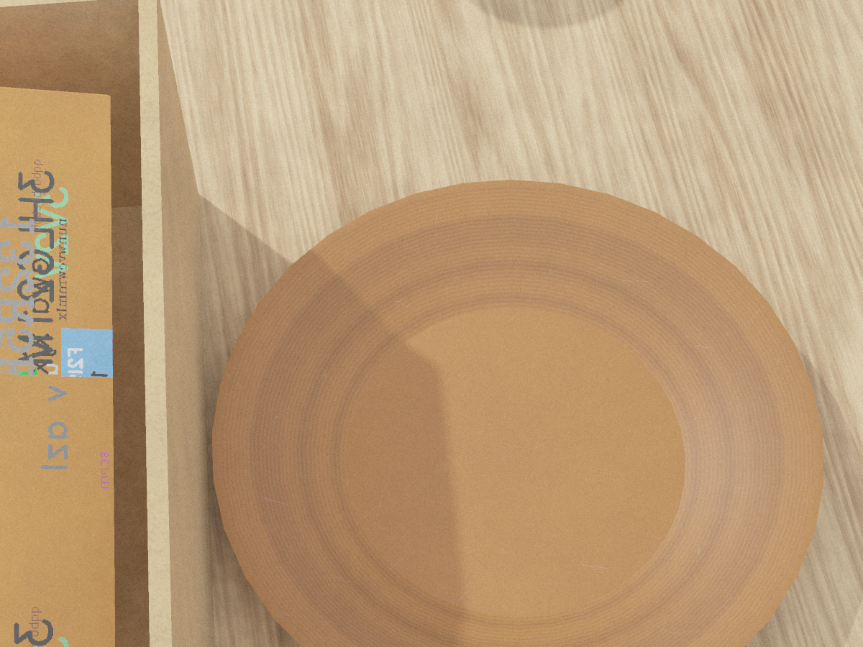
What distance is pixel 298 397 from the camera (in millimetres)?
619

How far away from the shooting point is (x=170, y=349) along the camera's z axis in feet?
1.704

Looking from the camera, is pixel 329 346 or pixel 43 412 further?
pixel 329 346

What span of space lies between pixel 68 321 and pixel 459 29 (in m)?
0.255

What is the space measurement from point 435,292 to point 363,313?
27 mm

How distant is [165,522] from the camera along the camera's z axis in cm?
47.9

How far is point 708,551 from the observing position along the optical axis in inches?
23.36

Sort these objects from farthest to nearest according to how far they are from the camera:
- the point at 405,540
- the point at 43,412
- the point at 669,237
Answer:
1. the point at 669,237
2. the point at 405,540
3. the point at 43,412

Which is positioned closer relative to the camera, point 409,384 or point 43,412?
point 43,412

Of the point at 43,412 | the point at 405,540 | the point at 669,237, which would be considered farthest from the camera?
the point at 669,237

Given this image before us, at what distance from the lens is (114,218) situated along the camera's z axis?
26.17 inches

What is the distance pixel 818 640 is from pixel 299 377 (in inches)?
7.64

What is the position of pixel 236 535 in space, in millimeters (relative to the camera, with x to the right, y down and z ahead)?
(-63, 69, 584)

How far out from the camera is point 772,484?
1.965ft

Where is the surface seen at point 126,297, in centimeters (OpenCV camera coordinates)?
(-10.9, -0.9, 64.8)

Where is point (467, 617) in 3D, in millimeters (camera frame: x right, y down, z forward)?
(12, 96, 586)

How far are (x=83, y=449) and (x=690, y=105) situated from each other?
297 millimetres

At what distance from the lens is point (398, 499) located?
1.996ft

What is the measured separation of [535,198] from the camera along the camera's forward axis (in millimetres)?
650

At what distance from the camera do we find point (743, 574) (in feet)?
1.913

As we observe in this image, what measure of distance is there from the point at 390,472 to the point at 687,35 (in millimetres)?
222

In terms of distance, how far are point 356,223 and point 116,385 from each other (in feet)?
0.333
